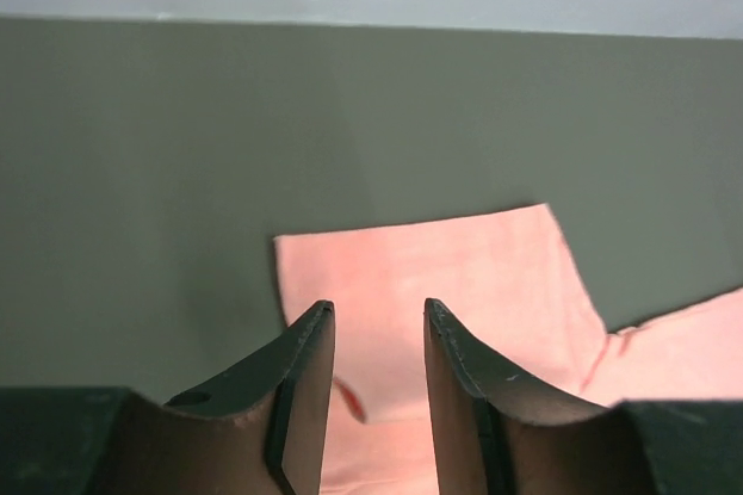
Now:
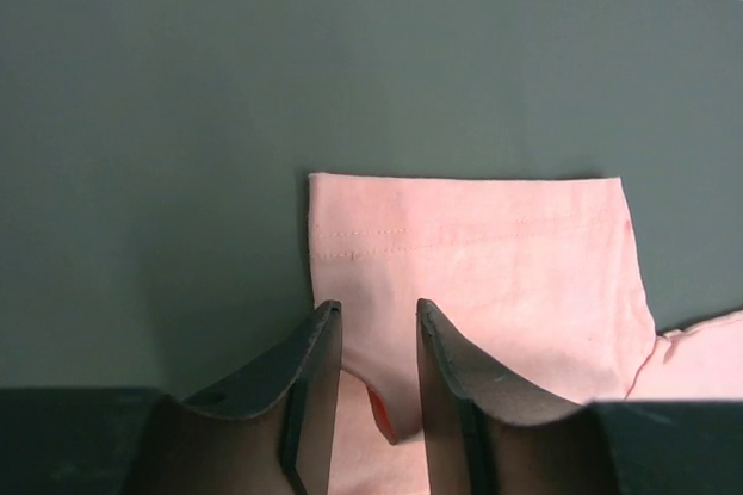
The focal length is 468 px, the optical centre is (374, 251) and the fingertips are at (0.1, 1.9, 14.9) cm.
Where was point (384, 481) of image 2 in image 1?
[362, 467]
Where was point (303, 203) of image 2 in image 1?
[272, 260]
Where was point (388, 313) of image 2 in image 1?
[352, 334]
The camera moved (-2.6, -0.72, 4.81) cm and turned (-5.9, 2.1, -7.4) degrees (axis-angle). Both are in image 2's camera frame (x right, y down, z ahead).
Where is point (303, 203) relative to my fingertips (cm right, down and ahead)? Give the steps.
In image 1: (272, 260)
Lens distortion: small
Corrected for the turn = (272, 260) rotated by (5.9, -2.1, 7.4) degrees = (256, 197)
Parallax in x = 256 - 303 = -47 px
Pixels from centre = 256 - 374 = -118 px
Depth = (focal length * move right - pixels from centre * move ahead) / parallax = (468 * (-2.6) - (-118) * 4.81) / (-47) = (-1216.8 - (-567.58)) / (-47) = -649.22 / (-47) = 13.8 cm
Right of the camera = (x - centre x) * depth / focal length = (303 - 374) * 13.8 / 468 = -2.1 cm
Down from the camera = (y - centre y) * depth / focal length = (203 - 251) * 13.8 / 468 = -1.4 cm
Offset = (right, down, depth) - fingertips = (-2.1, -1.4, 13.8) - (0.1, 1.9, 14.9) = (-2.2, -3.3, -1.1) cm
If I closed now, would that point be between the fingertips? no
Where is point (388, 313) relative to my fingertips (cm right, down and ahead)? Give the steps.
In image 1: (352, 334)
Lens distortion: small
Corrected for the turn = (352, 334) rotated by (5.9, -2.1, 7.4) degrees = (328, 281)
Parallax in x = 328 - 388 = -60 px
Pixels from centre = 328 - 374 = -46 px
Depth = (focal length * move right - pixels from centre * move ahead) / parallax = (468 * (-2.6) - (-46) * 4.81) / (-60) = (-1216.8 - (-221.26)) / (-60) = -995.54 / (-60) = 16.6 cm
Right of the camera = (x - centre x) * depth / focal length = (388 - 374) * 16.6 / 468 = 0.5 cm
Down from the camera = (y - centre y) * depth / focal length = (313 - 251) * 16.6 / 468 = 2.2 cm
Offset = (right, down, depth) - fingertips = (0.5, 2.2, 16.6) - (0.1, 1.9, 14.9) = (0.4, 0.3, 1.7) cm
If I closed now, would that point be between the fingertips? maybe
